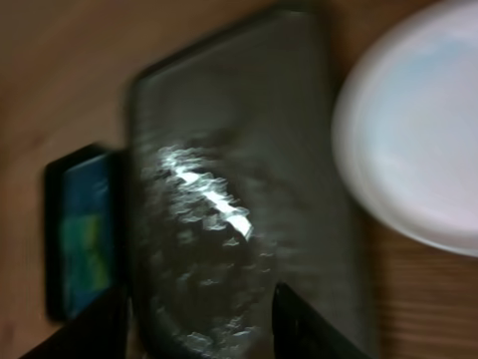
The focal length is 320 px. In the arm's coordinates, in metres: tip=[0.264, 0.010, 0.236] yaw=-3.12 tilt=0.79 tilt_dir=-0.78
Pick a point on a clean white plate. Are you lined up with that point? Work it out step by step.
Clean white plate: pixel (427, 123)
Going straight down, the gripper lands at: (354, 240)
Gap right in the image ≈ 0.061 m
Gap up in the image ≈ 0.101 m
Image right, in the arm's axes = (cos(yaw), sin(yaw)) = (cos(-3.12), sin(-3.12)) = (-1.000, -0.022)
Image up, in the arm's axes = (-sin(yaw), cos(yaw)) = (0.022, -1.000)
Move = gap right × image right + gap up × image up = 0.061 × (-1.000, -0.022) + 0.101 × (0.022, -1.000) = (-0.059, -0.102) m
Goal = tip + move = (0.264, 0.010) + (-0.059, -0.102) = (0.205, -0.092) m
Distance to move = √((-0.059)² + (-0.102)²) = 0.118 m
Lined up (within 0.02 m)? 0.118 ≥ 0.02, so no
